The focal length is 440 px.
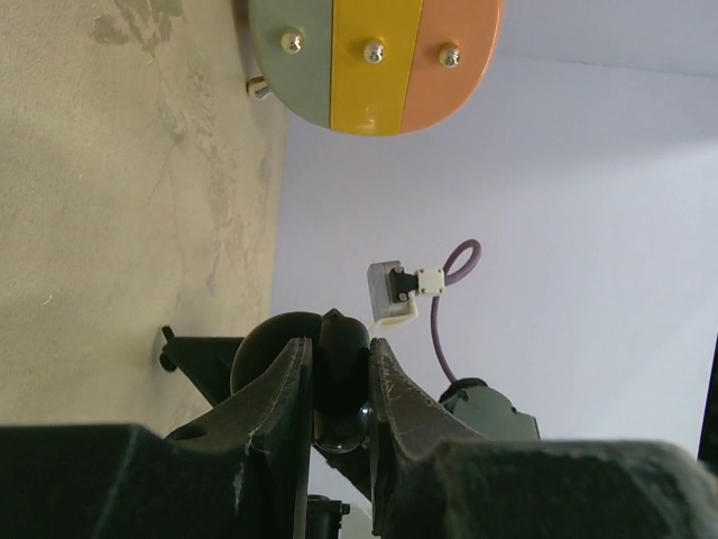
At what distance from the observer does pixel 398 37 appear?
0.409 metres

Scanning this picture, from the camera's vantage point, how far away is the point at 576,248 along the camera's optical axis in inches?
33.18

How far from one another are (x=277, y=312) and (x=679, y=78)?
91.4cm

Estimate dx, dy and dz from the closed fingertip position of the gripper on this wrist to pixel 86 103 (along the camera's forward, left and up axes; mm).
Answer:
(55, 123, 105)

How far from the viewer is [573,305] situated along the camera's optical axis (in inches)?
33.13

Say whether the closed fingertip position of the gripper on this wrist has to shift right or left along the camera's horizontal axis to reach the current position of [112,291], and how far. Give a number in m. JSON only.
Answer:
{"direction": "left", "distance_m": 0.132}

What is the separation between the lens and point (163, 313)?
31.5 centimetres

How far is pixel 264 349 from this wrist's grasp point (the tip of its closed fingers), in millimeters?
29

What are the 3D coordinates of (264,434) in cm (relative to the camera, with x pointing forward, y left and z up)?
(7.0, 1.6, -2.6)

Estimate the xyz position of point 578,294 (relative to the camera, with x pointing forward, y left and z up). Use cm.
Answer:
(84.2, -41.5, -4.2)

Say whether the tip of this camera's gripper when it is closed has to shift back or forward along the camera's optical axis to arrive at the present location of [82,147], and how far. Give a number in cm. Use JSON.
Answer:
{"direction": "forward", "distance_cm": 5.5}

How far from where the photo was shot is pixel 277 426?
0.077 m

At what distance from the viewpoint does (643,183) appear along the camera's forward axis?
2.802 ft

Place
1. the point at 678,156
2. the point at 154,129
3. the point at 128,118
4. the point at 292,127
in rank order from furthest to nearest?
the point at 678,156
the point at 292,127
the point at 154,129
the point at 128,118

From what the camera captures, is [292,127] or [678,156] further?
[678,156]

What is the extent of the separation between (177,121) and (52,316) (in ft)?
0.562

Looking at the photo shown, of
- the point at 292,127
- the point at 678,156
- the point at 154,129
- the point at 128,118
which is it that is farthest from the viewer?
the point at 678,156

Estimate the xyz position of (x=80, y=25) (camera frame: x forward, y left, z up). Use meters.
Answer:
(0.194, 0.128, 0.111)

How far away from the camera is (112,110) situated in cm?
22.5

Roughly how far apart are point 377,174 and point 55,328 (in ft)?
2.212

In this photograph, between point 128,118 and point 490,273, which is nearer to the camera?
point 128,118

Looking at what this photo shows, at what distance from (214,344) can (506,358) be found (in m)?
0.660

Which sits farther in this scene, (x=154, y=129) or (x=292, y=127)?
(x=292, y=127)

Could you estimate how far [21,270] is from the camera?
0.172m

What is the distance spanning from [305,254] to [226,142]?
0.390m

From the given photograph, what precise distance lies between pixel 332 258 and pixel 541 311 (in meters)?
0.412

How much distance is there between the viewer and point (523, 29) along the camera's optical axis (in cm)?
75.7
